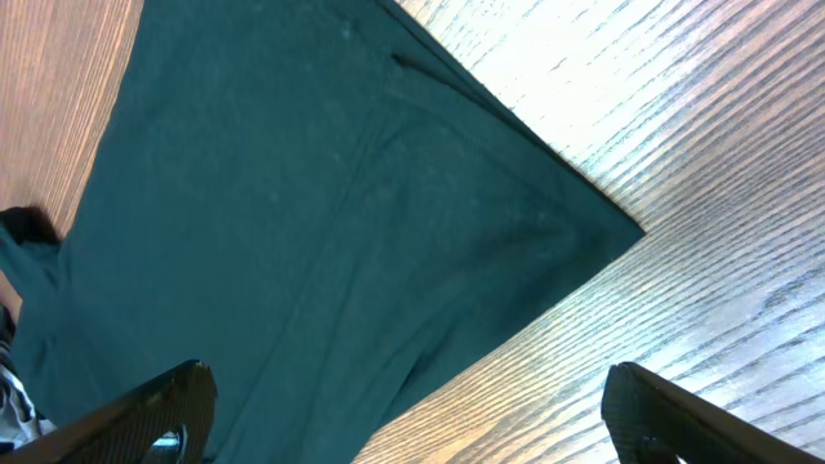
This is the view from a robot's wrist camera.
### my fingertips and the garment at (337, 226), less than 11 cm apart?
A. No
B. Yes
A

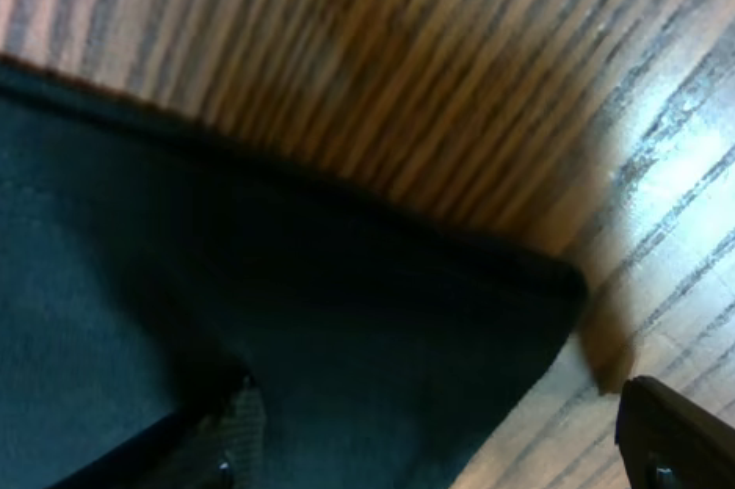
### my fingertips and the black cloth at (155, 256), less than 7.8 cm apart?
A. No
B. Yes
B

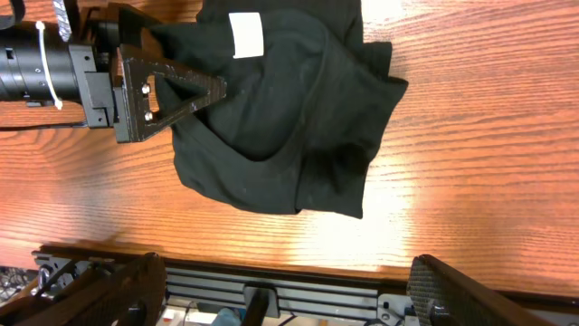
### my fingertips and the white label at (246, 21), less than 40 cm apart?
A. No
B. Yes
B

